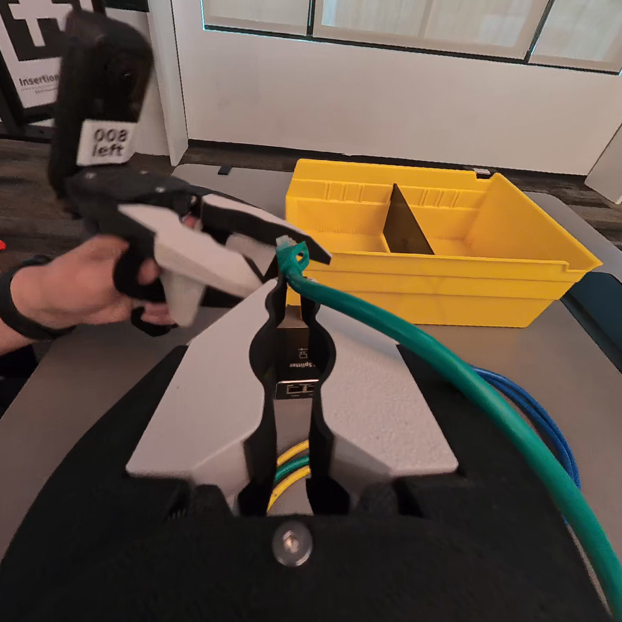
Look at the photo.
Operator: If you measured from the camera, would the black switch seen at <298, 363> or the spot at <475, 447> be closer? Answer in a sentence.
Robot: That's the spot at <475, 447>.
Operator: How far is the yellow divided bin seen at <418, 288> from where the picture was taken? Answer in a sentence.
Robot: The depth is 341 millimeters.
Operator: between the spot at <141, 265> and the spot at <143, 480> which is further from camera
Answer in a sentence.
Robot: That would be the spot at <141, 265>.
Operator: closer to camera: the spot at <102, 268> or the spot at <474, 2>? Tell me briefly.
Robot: Closer: the spot at <102, 268>
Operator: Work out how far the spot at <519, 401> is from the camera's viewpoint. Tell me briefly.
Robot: 321 millimeters.
